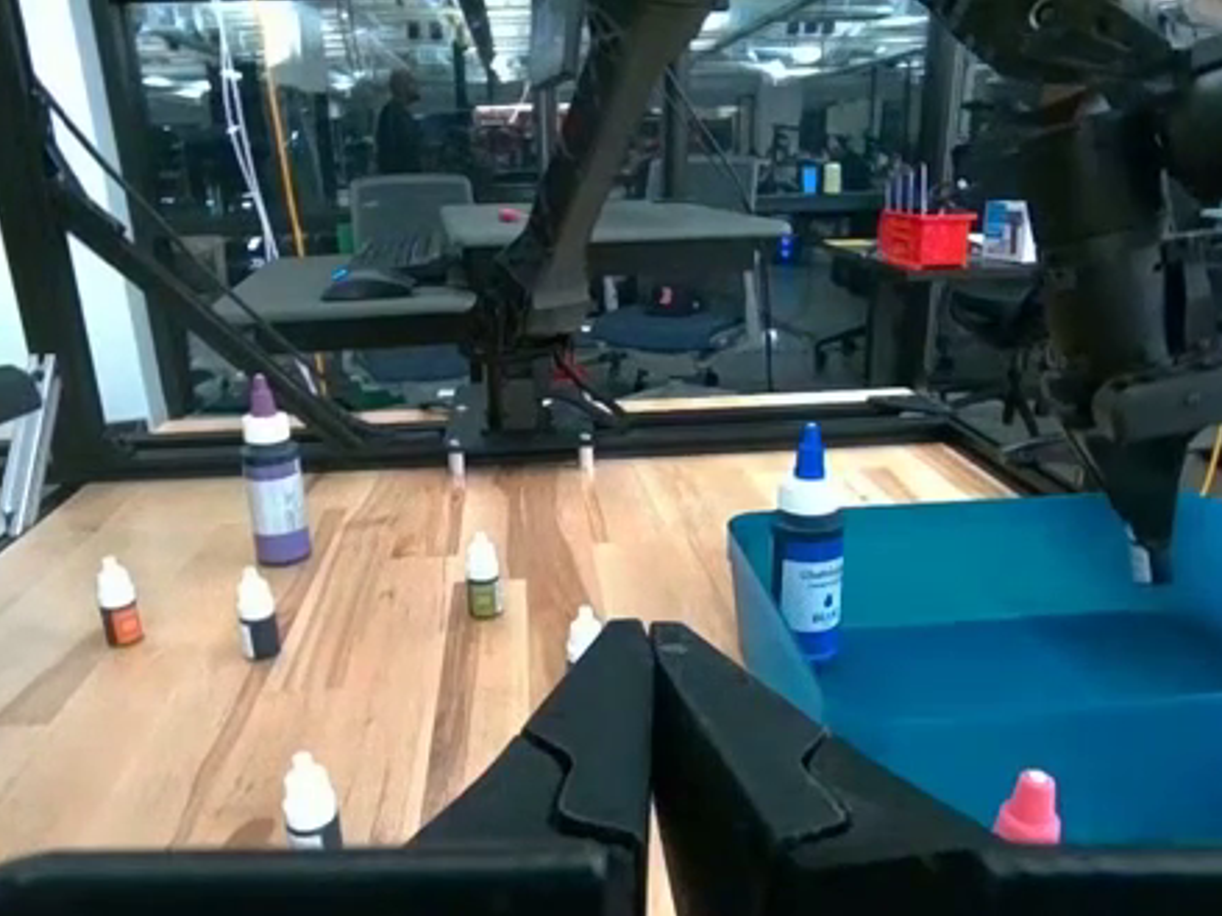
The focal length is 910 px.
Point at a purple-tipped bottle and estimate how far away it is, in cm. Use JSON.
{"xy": [271, 455], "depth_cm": 56.1}
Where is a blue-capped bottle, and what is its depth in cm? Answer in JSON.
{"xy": [811, 530], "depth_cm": 42.7}
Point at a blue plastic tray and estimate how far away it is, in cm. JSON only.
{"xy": [1106, 708], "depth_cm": 31.3}
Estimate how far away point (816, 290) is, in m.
3.640
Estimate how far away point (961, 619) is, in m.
0.490
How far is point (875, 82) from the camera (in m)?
3.576
